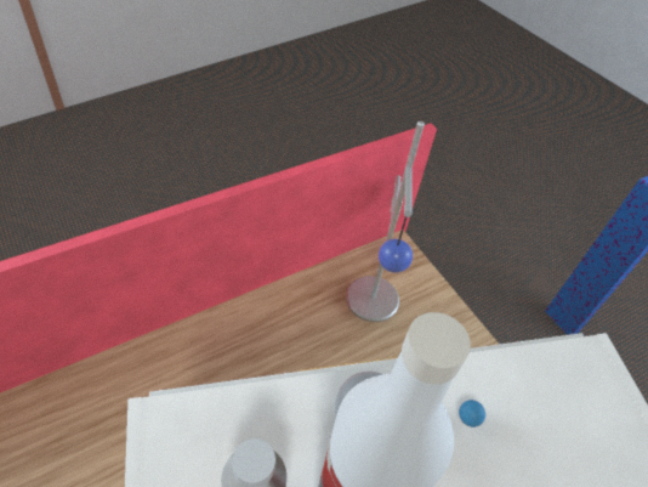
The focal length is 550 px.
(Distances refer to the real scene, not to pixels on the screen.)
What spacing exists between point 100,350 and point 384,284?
0.606m

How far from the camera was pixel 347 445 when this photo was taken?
13.17 inches

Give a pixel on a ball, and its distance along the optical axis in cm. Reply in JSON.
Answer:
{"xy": [394, 255], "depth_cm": 86.6}

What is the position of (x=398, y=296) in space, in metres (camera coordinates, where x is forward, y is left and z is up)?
(1.232, -0.167, -0.119)

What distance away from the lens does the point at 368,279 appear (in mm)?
1251

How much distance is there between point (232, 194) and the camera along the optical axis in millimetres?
970

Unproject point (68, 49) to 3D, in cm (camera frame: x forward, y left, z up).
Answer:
(243.3, 112.4, 85.6)

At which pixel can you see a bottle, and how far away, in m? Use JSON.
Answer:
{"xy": [254, 485], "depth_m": 0.385}

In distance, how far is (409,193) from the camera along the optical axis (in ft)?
2.770

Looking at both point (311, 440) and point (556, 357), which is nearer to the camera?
point (311, 440)

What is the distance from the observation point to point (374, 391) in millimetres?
323

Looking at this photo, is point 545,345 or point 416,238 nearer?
point 545,345

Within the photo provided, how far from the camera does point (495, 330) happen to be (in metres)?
2.026

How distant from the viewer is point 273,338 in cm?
115.2

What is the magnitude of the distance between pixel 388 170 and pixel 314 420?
714 millimetres

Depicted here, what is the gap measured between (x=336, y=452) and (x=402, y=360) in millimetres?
107

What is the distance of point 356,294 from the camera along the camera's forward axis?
122.3 cm

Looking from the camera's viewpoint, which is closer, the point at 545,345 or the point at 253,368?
the point at 545,345

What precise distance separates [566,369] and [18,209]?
7.161 ft
